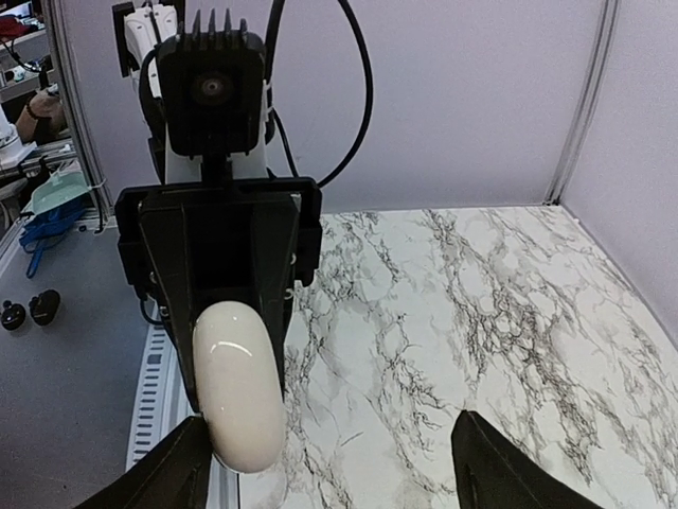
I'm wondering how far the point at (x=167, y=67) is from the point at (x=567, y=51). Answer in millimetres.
My estimate is 798mm.
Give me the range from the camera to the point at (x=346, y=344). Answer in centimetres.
The depth is 45.2cm.
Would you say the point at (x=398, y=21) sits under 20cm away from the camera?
No.
